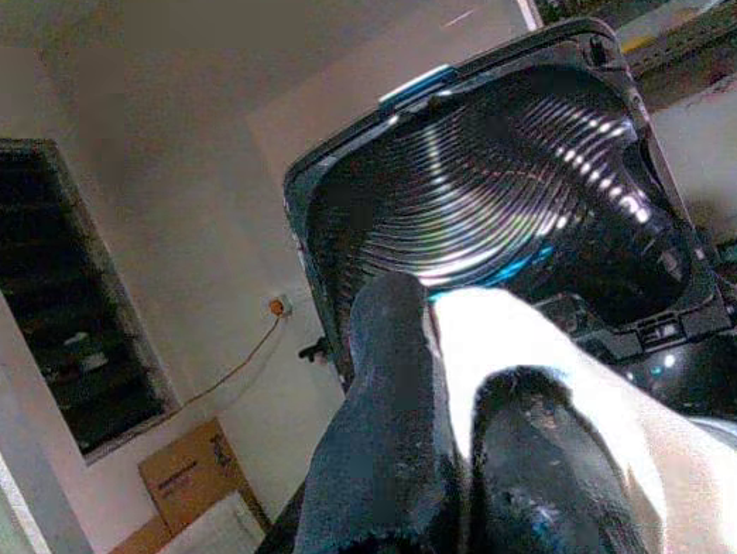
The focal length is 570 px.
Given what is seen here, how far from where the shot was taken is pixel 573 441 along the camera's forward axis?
61 mm

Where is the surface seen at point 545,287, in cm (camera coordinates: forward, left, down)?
(70.3, -22.1, 1.3)

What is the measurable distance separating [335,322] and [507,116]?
387 mm

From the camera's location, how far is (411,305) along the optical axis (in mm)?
83

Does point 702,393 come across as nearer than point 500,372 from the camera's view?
No

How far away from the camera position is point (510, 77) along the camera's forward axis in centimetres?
71.3

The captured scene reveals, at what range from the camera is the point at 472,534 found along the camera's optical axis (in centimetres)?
5.9

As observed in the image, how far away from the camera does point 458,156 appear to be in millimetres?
757

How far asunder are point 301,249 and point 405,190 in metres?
0.200

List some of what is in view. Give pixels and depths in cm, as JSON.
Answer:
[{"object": "raised machine lid", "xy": [508, 198], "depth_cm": 72.7}]

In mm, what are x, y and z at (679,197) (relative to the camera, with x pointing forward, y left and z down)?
(653, -365, -94)

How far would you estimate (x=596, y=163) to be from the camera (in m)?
0.674

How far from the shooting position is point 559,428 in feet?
0.202

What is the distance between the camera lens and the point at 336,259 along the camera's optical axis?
33.91 inches

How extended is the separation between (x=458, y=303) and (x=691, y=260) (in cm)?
66.0

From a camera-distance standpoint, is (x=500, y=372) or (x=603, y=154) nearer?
(x=500, y=372)
